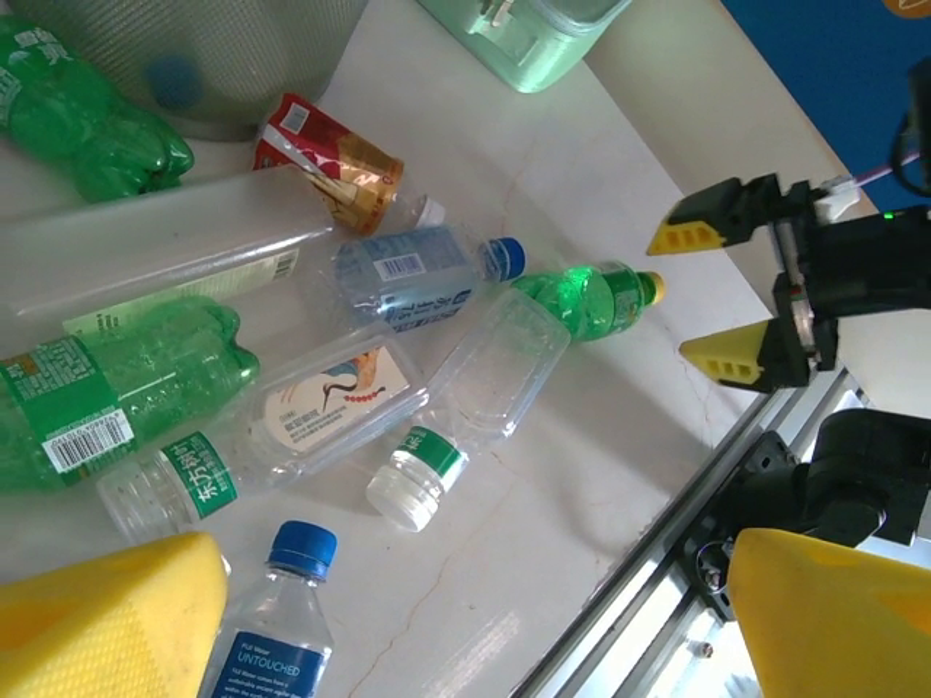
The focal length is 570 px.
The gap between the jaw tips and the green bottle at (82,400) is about 8.6 inches.
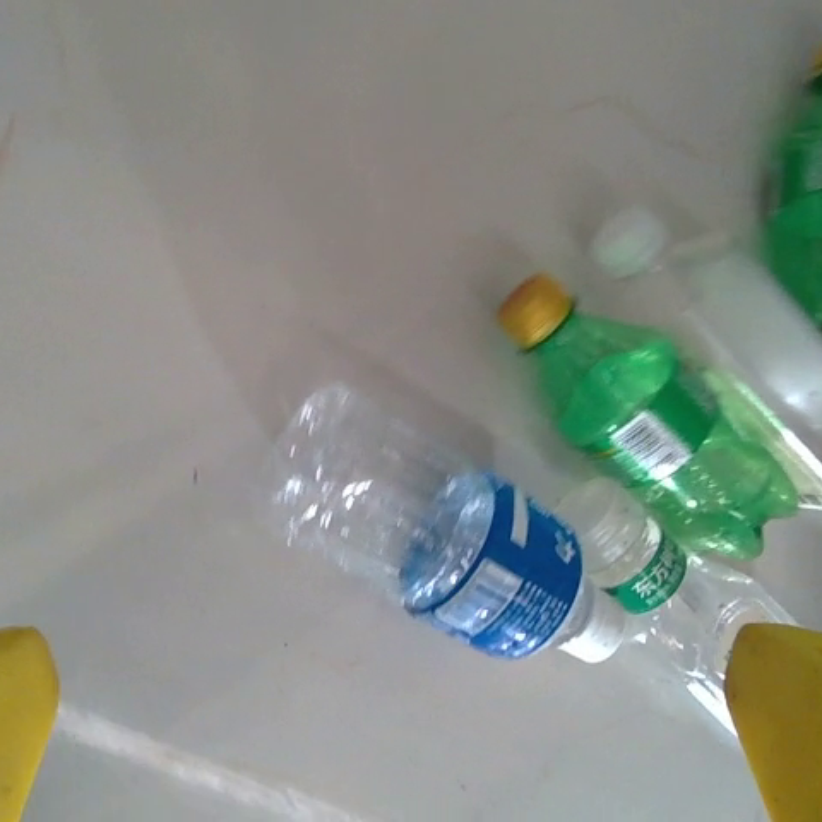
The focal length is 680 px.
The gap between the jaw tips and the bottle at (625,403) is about 8.1 inches.
